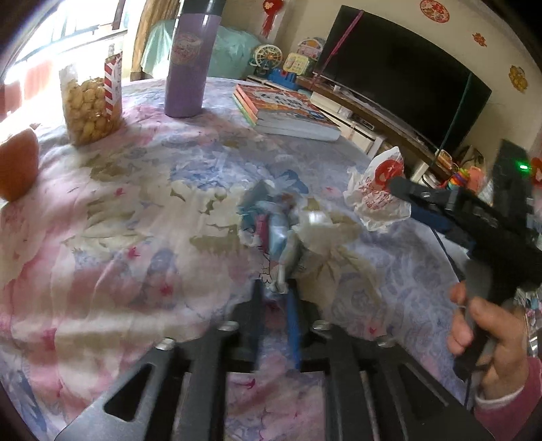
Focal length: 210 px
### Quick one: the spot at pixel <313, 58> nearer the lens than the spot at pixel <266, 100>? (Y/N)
N

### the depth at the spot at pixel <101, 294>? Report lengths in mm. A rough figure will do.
96

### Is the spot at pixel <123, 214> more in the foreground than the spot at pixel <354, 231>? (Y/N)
Y

